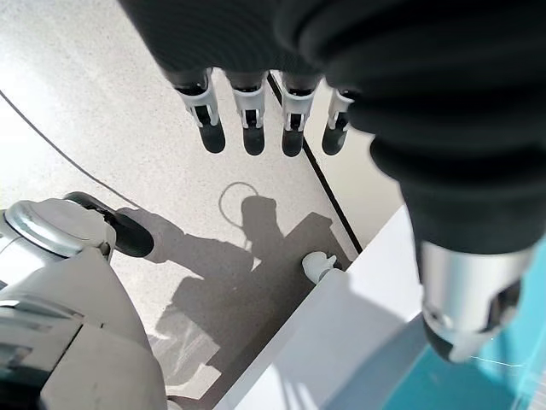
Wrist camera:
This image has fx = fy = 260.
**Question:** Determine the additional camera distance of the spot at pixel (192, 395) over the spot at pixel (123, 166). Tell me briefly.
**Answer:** Looks like 140 millimetres.

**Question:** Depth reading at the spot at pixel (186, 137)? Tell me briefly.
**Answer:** Depth: 653 millimetres.

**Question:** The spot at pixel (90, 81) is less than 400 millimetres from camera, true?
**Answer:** Nope.

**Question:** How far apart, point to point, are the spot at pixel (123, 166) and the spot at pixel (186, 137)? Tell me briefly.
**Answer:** About 161 millimetres.

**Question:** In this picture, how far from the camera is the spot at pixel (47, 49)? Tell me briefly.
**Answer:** 520 millimetres.

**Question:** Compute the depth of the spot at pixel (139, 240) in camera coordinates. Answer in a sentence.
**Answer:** The camera is 612 millimetres from the spot at pixel (139, 240).

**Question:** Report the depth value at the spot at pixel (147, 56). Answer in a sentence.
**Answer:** It's about 595 millimetres away.

